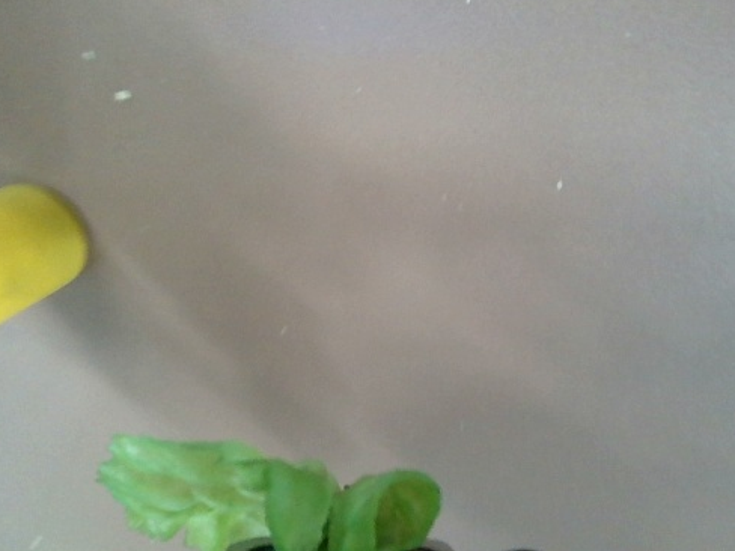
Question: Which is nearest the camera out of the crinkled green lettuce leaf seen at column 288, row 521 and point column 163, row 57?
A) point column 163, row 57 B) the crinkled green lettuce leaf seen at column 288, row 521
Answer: B) the crinkled green lettuce leaf seen at column 288, row 521

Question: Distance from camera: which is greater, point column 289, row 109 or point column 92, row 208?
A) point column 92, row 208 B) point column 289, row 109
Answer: A) point column 92, row 208

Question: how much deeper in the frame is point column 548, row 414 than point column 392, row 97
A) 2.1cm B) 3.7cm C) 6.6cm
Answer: B) 3.7cm

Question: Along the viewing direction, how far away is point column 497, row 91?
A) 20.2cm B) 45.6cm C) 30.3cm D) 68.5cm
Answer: A) 20.2cm

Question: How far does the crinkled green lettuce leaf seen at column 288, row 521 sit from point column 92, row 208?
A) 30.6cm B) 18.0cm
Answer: B) 18.0cm

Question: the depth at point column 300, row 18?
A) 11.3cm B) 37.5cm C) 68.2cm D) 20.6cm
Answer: D) 20.6cm

